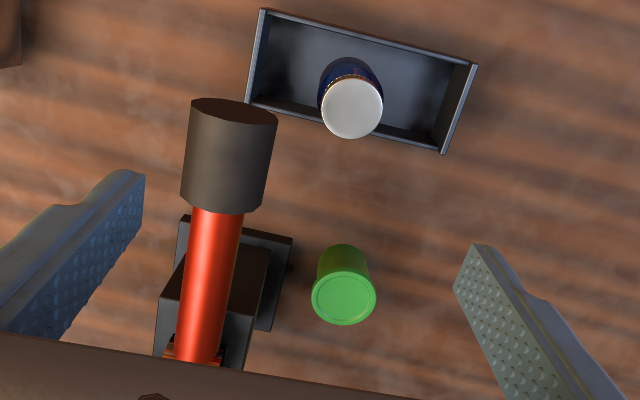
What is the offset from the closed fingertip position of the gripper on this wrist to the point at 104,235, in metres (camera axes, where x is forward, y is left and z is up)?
(-0.039, 0.051, 0.003)

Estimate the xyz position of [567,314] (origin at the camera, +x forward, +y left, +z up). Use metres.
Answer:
(0.514, -0.287, -0.133)

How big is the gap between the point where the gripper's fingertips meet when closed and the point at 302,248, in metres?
0.339

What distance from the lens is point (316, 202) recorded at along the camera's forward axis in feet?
1.530

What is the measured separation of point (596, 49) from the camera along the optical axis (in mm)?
400

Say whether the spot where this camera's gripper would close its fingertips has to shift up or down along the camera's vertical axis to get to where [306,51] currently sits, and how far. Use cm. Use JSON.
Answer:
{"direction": "up", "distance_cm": 14.5}

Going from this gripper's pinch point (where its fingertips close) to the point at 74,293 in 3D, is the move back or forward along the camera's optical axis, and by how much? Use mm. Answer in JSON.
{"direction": "back", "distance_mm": 50}

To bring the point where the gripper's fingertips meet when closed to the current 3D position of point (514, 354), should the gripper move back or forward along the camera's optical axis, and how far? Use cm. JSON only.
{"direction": "back", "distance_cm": 3.4}

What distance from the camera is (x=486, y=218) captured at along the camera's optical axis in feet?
1.537

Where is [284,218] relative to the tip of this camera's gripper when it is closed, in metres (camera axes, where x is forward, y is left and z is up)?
(0.322, 0.034, -0.008)

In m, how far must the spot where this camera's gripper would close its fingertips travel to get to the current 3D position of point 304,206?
0.317

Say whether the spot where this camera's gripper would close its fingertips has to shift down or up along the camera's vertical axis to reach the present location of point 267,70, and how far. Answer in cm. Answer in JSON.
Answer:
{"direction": "up", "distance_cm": 13.0}

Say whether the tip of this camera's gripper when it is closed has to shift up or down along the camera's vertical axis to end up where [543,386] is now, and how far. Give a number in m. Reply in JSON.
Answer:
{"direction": "down", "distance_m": 0.032}

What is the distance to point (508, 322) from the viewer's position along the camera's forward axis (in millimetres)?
122

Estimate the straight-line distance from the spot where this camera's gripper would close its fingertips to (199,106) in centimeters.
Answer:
15.3

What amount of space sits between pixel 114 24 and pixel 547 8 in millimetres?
385

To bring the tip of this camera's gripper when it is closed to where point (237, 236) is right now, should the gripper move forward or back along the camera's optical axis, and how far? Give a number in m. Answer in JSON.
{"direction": "forward", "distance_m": 0.158}

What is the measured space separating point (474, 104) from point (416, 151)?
0.227 ft

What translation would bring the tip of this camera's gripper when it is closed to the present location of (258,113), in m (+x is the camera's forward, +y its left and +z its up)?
(0.136, 0.036, 0.068)

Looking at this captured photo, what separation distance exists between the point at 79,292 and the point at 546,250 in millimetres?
485
